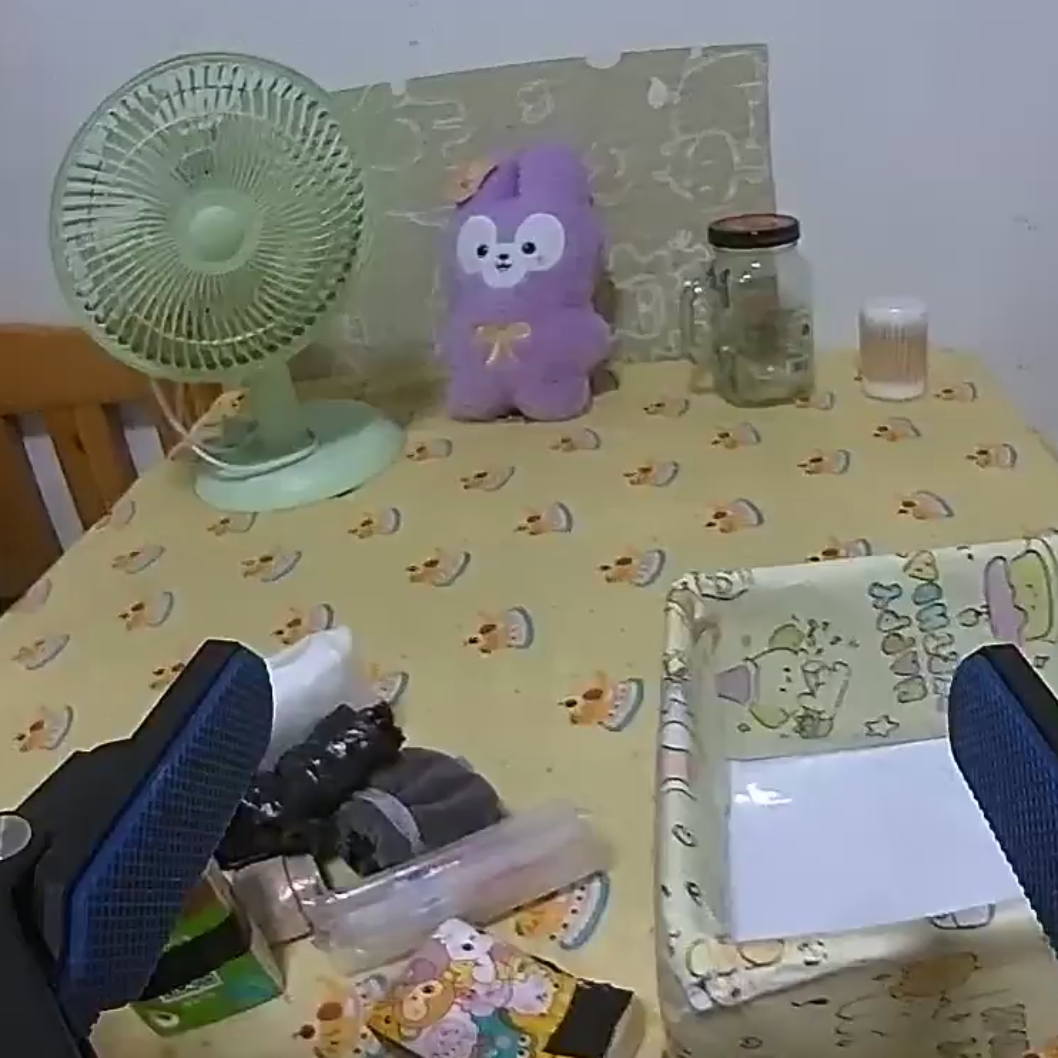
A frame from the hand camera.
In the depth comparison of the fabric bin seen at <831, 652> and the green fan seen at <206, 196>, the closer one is the fabric bin.
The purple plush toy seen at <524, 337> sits 0.678 m from the camera.
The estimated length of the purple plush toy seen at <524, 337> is 0.225 m.
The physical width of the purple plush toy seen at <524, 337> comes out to 0.117 m.
